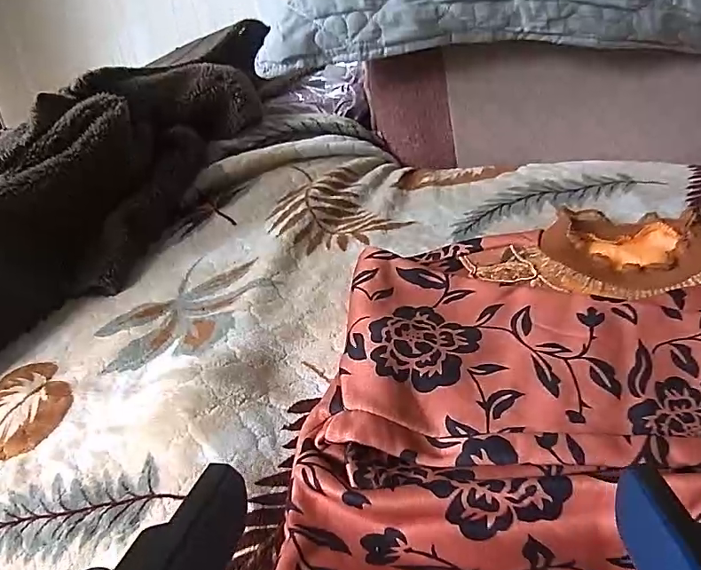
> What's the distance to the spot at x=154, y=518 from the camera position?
287 mm
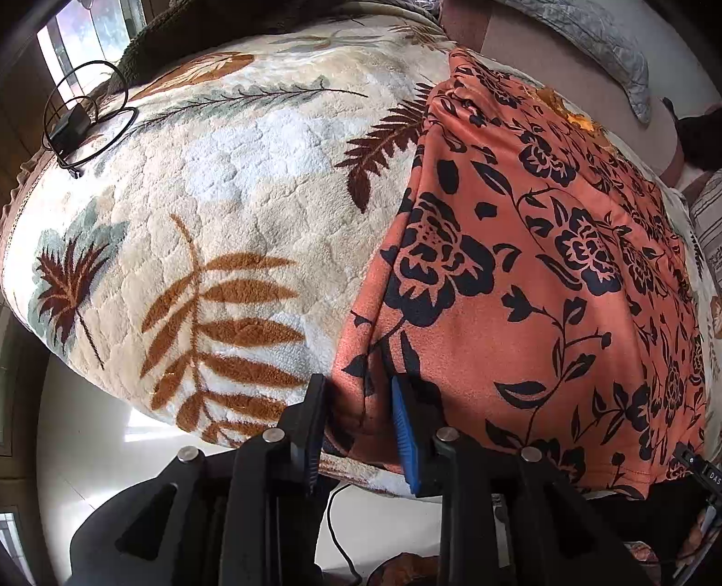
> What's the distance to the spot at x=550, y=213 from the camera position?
165 mm
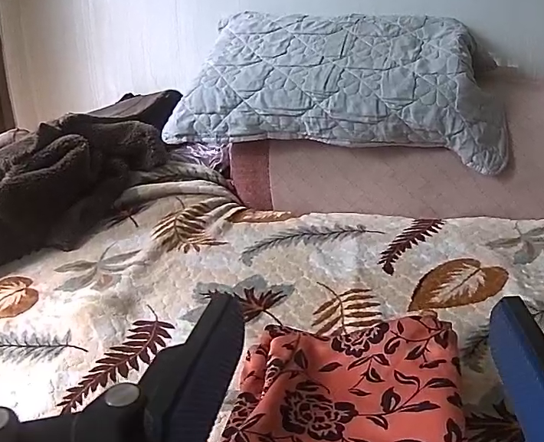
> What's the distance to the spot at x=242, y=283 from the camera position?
734 mm
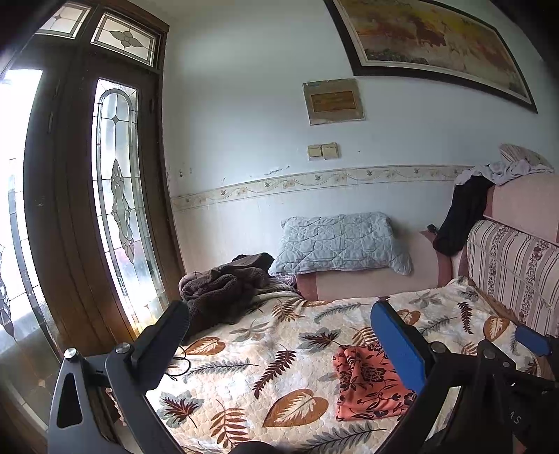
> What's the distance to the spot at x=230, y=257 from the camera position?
1428 mm
